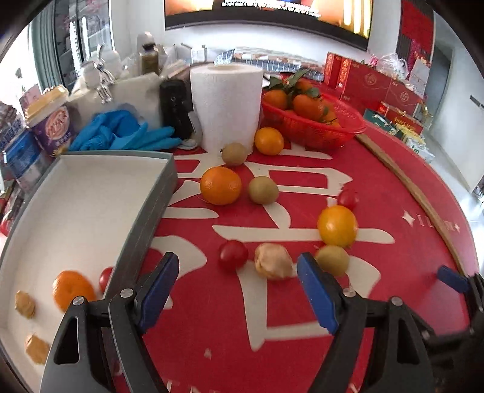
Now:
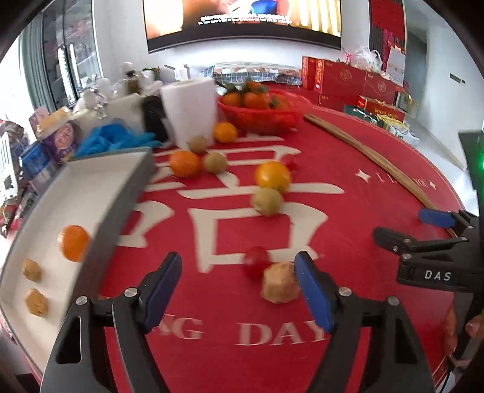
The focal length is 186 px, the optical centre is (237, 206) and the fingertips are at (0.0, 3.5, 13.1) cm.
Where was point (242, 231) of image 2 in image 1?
[299, 297]
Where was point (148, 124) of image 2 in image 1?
[167, 115]
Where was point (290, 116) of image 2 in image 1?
[347, 135]
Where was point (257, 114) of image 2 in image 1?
[311, 125]
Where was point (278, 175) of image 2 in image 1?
[347, 227]
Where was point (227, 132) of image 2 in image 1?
[273, 142]
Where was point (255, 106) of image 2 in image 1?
[306, 114]
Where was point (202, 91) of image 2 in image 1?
[246, 84]
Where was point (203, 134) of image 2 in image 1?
[241, 141]
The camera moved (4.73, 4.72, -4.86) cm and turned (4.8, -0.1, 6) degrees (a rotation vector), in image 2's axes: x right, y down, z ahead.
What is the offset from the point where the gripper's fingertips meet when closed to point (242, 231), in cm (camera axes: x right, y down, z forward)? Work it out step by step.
Match in image 1: (299, 297)
Lens distortion: too large to triangulate
Depth by eye ≈ 16.1 cm
Right of the camera = (x - centre x) × depth / focal length = (242 - 237) × 16.1 / 186 = 0.4 cm
Down from the camera = (y - centre y) × depth / focal length = (231 - 206) × 16.1 / 186 = 2.2 cm
Offset = (right, down, depth) - fingertips = (0.4, 2.2, 16.1) - (0.0, 3.5, 13.1) = (0.4, -1.3, 3.0) cm
Is that point where the fingertips would close? no
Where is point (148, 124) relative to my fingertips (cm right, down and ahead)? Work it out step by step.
Match in image 1: (167, 115)
Lens distortion: too large to triangulate
Depth by eye ≈ 25.8 cm
Right of the camera ≈ -14.4 cm
Down from the camera ≈ -13.3 cm
Offset = (right, down, depth) - fingertips = (-14.4, -13.3, 25.8) - (0.0, 3.5, 13.1) = (-14.4, -16.8, 12.7) cm
Is that point where the fingertips would close? no
